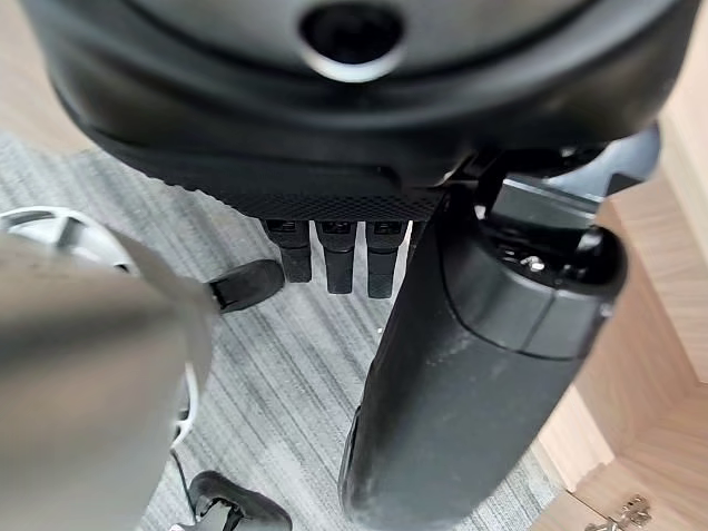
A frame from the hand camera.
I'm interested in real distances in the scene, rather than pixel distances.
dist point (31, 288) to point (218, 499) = 0.536 metres.
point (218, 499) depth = 0.522 metres.
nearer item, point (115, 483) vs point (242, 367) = Point (115, 483).
